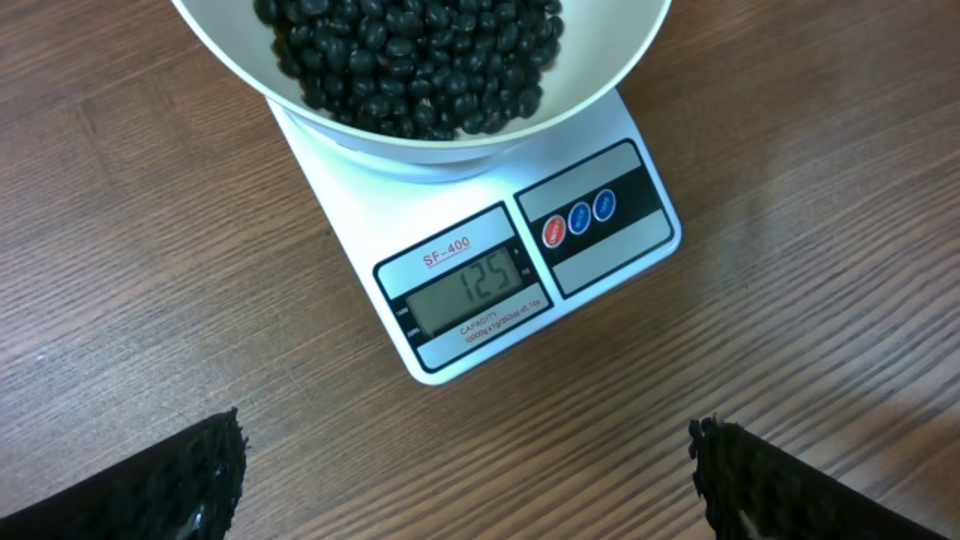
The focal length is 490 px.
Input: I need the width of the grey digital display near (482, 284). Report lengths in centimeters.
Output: Roughly 2.1 centimetres.
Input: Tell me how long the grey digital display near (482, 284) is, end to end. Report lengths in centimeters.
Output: Roughly 5.1 centimetres.
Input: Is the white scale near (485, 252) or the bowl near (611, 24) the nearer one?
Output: The bowl.
